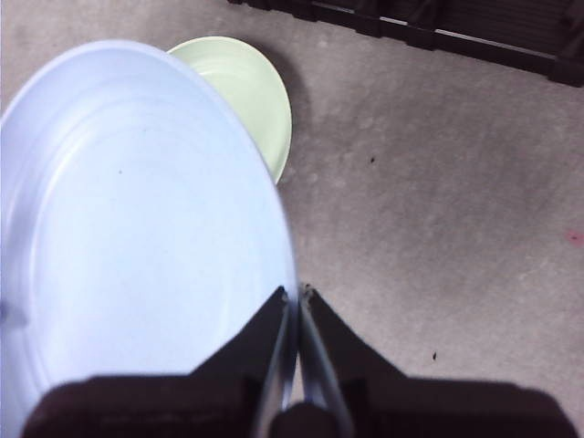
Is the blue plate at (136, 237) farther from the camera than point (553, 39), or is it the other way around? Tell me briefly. Point (553, 39) is more distant.
